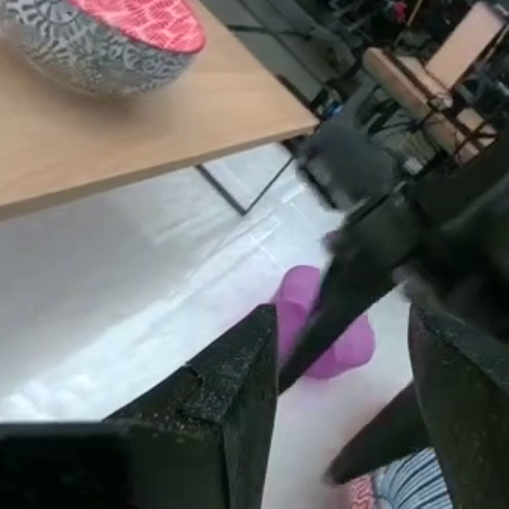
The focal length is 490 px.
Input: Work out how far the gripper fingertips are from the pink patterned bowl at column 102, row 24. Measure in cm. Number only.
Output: 20.3
